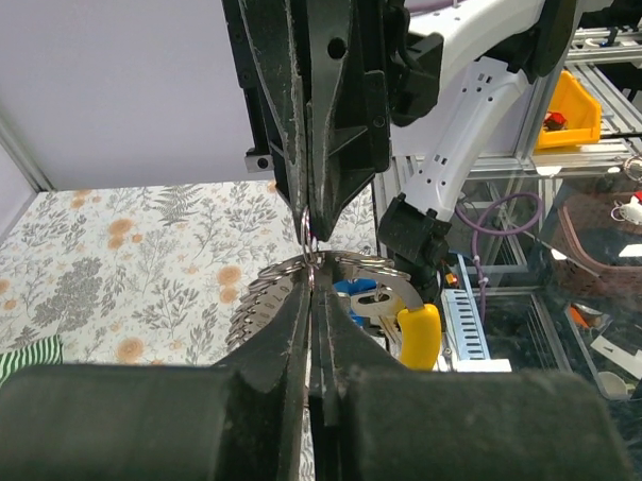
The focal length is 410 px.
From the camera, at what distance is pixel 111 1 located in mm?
653

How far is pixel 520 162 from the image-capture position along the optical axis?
32.42 inches

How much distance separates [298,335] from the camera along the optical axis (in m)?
0.10

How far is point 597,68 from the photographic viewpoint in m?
1.16

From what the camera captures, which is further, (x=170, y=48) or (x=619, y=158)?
(x=619, y=158)

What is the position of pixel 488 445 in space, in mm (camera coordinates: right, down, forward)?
(12, 15, 30)

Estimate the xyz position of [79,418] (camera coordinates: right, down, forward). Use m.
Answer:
(-0.018, 0.014, 0.031)

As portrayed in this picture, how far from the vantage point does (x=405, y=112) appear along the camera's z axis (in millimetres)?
313

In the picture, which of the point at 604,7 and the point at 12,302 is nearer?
the point at 12,302

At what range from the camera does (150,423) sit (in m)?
0.03

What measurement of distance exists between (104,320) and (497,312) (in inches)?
23.25

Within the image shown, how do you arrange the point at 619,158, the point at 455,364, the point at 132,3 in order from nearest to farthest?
the point at 455,364
the point at 132,3
the point at 619,158

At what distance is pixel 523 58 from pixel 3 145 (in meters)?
0.94

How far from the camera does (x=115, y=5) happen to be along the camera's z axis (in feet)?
2.16

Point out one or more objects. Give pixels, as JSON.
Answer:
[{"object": "yellow tag", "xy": [418, 337]}, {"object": "thin wire keyring", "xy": [313, 256]}, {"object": "blue tag", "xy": [355, 287]}]

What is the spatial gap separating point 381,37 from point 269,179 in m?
0.68

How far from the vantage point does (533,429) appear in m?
0.03

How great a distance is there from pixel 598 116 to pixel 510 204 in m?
0.28
